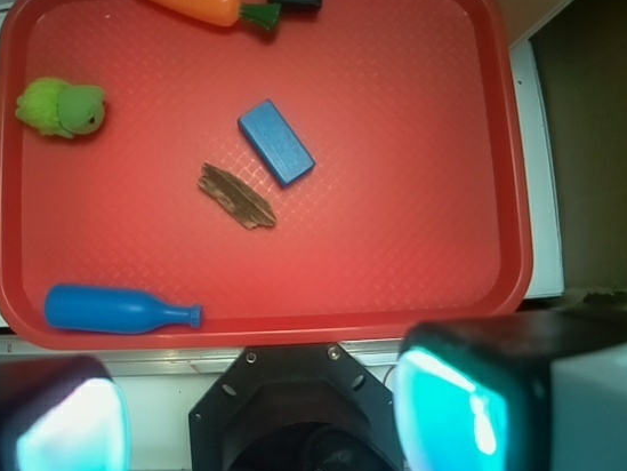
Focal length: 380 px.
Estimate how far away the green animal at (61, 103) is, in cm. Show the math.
True span ~ 4.0 cm
Opposite edges: (56, 134), (65, 81)
Apparent span = sqrt((65 - 56)**2 + (134 - 81)**2) = 54 px
Depth = focal length * true span / apparent span = 380 * 4.0 / 54 = 28.1 cm
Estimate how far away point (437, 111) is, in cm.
28.8
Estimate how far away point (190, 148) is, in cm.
28.6
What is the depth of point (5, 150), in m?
0.27
